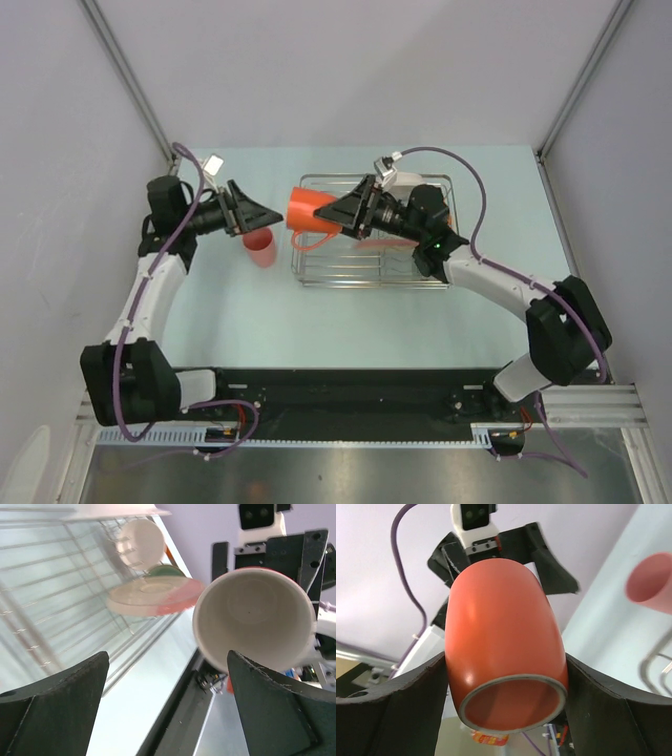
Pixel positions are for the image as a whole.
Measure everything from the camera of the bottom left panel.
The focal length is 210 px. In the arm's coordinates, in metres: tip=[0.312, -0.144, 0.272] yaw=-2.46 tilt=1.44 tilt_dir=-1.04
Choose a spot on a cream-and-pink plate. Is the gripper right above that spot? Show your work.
Cream-and-pink plate: pixel (157, 595)
Where the gripper would land: (35, 698)
Offset right in the picture ≈ 0.109 m
Offset up in the picture ≈ 0.182 m
Picture right, in the arm's axes = (cos(yaw), sin(yaw)) = (cos(-2.46), sin(-2.46)) = (-0.777, -0.630)
Picture up, in the arm's axes = (-sin(yaw), cos(yaw)) = (0.630, -0.777)
Move = offset right · picture right + offset up · picture up = 0.109 · (-0.777, -0.630) + 0.182 · (0.630, -0.777) = (0.030, -0.210) m
Target = tip + move = (0.312, -0.144) + (0.030, -0.210) = (0.342, -0.354) m
Distance to move = √(0.030² + (-0.210)²) = 0.212 m
Lined up (within 0.02 m)? 0.212 ≥ 0.02, so no
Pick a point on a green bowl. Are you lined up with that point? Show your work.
Green bowl: pixel (166, 570)
Where the gripper would land: (35, 698)
Offset right in the picture ≈ 0.172 m
Offset up in the picture ≈ 0.311 m
Picture right, in the arm's axes = (cos(yaw), sin(yaw)) = (cos(-2.46), sin(-2.46)) = (-0.777, -0.630)
Picture up, in the arm's axes = (-sin(yaw), cos(yaw)) = (0.630, -0.777)
Move = offset right · picture right + offset up · picture up = 0.172 · (-0.777, -0.630) + 0.311 · (0.630, -0.777) = (0.062, -0.350) m
Target = tip + move = (0.312, -0.144) + (0.062, -0.350) = (0.374, -0.494) m
Distance to move = √(0.062² + (-0.350)²) = 0.355 m
Lined up (within 0.02 m)? 0.355 ≥ 0.02, so no
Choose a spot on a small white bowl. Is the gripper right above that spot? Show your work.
Small white bowl: pixel (141, 542)
Where the gripper would land: (35, 698)
Offset right in the picture ≈ 0.102 m
Offset up in the picture ≈ 0.363 m
Picture right, in the arm's axes = (cos(yaw), sin(yaw)) = (cos(-2.46), sin(-2.46)) = (-0.777, -0.630)
Picture up, in the arm's axes = (-sin(yaw), cos(yaw)) = (0.630, -0.777)
Move = offset right · picture right + offset up · picture up = 0.102 · (-0.777, -0.630) + 0.363 · (0.630, -0.777) = (0.149, -0.346) m
Target = tip + move = (0.312, -0.144) + (0.149, -0.346) = (0.461, -0.490) m
Distance to move = √(0.149² + (-0.346)²) = 0.377 m
Lined up (within 0.02 m)? 0.377 ≥ 0.02, so no
